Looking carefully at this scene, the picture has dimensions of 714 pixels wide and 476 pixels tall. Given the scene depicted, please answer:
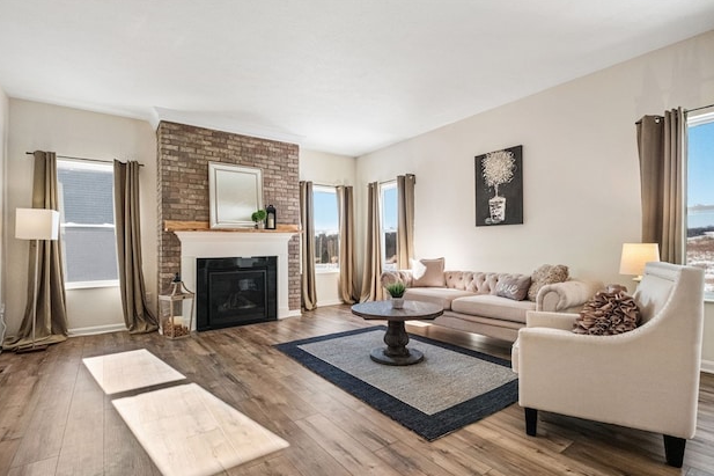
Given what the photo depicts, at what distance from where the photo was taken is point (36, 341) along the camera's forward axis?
161 inches

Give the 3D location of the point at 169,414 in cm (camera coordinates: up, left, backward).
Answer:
(-121, 128, -241)

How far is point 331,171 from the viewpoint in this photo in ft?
23.0

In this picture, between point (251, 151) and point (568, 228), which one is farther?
point (251, 151)

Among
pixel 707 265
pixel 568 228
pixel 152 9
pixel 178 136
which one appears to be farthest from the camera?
pixel 178 136

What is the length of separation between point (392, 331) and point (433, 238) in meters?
2.55

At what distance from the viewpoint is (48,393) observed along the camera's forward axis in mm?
2771

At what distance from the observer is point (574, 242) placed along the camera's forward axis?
13.2 feet

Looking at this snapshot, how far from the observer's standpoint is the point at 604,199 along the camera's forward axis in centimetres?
377

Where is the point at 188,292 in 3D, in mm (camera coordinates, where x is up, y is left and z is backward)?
(-721, 2242, -4680)

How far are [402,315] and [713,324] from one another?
269 centimetres

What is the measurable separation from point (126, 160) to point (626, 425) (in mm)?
5890

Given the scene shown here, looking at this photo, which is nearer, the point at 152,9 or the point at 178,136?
the point at 152,9

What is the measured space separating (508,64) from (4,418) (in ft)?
16.6

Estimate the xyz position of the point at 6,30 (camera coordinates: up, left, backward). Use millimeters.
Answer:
(1720, 2912, -2930)

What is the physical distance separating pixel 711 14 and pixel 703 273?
259 centimetres

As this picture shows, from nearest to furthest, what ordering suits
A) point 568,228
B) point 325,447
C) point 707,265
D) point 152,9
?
point 325,447 < point 152,9 < point 707,265 < point 568,228

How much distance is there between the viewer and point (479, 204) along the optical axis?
5.01 metres

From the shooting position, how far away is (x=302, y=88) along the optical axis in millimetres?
4085

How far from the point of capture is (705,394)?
2683mm

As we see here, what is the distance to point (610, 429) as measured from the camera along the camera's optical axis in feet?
7.17

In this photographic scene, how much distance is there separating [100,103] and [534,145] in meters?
5.46

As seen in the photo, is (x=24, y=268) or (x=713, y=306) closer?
(x=713, y=306)
